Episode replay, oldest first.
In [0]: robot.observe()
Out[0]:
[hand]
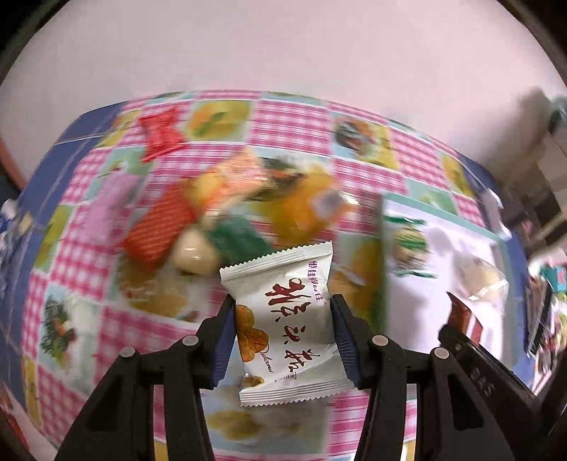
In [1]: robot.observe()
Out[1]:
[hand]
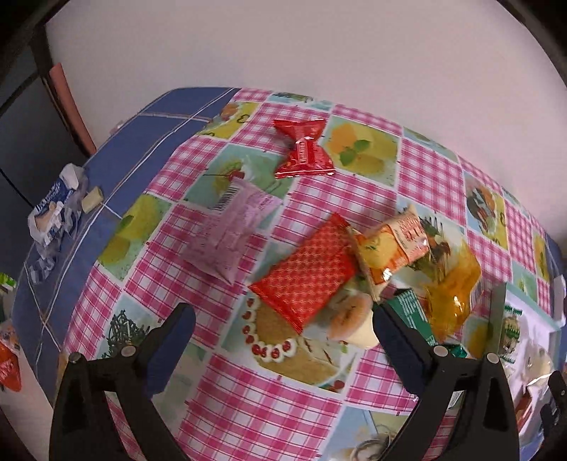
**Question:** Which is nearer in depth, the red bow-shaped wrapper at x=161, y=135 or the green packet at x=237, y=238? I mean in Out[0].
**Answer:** green packet

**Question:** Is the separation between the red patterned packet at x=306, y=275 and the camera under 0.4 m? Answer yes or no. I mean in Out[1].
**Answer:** Yes

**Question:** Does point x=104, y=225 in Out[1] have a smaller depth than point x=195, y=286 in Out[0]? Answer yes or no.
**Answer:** No

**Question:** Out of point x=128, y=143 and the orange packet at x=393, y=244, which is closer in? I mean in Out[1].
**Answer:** orange packet at x=393, y=244

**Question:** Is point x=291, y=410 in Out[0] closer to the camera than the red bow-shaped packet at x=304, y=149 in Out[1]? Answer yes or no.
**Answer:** Yes

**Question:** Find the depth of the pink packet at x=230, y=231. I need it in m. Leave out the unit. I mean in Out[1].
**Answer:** 0.185

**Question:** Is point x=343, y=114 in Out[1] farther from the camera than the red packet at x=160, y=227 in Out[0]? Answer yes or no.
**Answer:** Yes

